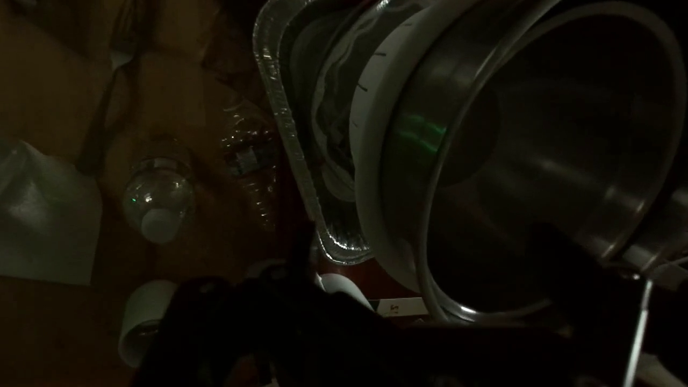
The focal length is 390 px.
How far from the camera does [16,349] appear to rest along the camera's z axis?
1.757 ft

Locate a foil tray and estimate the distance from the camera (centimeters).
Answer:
(288, 128), 33.0 centimeters

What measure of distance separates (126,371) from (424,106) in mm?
639

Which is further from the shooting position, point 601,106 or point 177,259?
point 177,259

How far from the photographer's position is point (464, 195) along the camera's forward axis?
366 mm

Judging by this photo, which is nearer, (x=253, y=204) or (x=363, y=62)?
(x=363, y=62)

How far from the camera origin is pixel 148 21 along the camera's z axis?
0.437m

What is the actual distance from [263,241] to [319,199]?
0.832 feet

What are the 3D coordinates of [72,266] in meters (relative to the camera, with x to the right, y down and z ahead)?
(-0.354, 0.092, 0.509)

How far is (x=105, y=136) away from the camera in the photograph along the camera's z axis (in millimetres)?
465

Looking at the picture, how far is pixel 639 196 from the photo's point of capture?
0.305m

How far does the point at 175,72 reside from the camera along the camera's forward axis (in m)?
0.464

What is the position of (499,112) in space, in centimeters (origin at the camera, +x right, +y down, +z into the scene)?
(13.5, -7.3, 34.9)

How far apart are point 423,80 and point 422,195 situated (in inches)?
2.74

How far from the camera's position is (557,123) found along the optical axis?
13.03 inches

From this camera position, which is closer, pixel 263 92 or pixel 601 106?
pixel 601 106

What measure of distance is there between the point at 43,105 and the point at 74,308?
10.97 inches

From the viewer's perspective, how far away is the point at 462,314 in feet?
0.873
